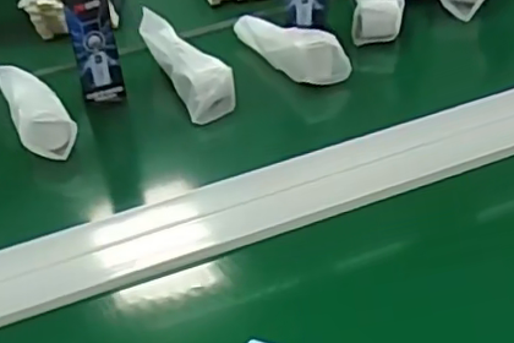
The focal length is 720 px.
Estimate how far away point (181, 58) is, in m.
0.997
